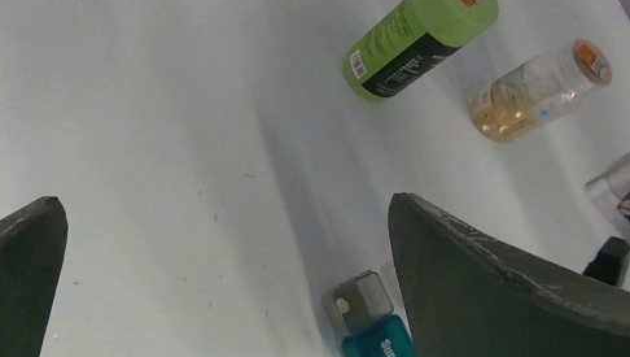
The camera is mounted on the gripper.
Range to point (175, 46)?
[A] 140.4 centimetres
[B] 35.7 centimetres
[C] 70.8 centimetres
[B] 35.7 centimetres
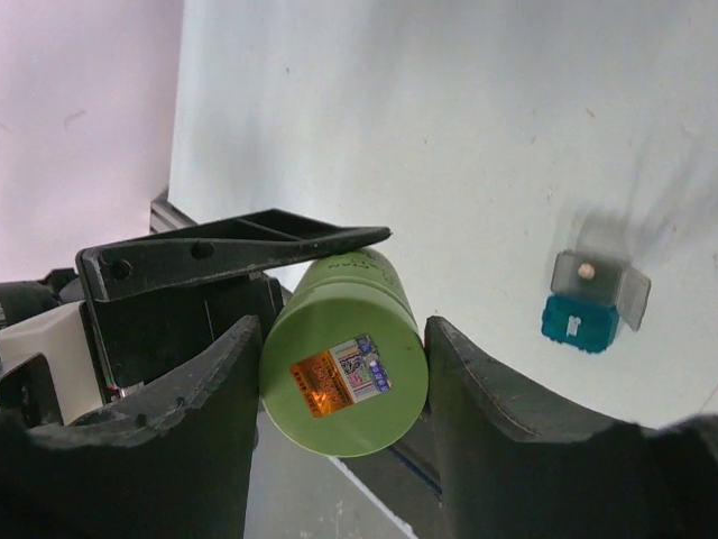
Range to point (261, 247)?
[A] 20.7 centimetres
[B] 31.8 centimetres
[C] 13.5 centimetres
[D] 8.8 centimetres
[A] 20.7 centimetres
